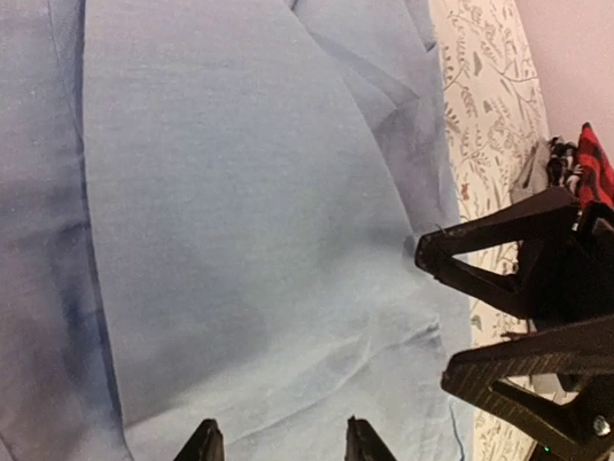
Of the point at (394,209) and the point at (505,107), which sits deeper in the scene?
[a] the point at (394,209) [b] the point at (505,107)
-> [b]
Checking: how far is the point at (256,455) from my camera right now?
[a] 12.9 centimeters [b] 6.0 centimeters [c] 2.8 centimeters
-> [a]
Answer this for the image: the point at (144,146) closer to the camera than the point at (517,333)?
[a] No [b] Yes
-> [b]
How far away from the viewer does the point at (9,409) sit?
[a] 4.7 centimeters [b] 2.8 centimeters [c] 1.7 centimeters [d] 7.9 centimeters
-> [d]
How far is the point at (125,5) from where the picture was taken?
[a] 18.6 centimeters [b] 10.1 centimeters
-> [b]
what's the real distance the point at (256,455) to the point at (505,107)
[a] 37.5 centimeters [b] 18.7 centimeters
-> [a]
